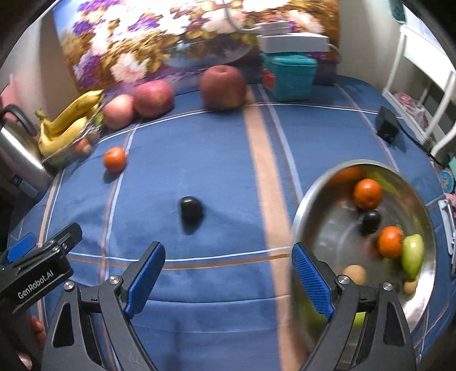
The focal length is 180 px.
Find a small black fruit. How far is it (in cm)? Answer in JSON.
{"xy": [190, 208], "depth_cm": 17.0}
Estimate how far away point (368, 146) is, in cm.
20.5
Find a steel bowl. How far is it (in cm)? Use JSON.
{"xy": [302, 211], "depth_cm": 14.2}
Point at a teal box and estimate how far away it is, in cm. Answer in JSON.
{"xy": [289, 76], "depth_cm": 21.6}
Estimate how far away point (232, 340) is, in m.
0.12
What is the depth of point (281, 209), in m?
0.18
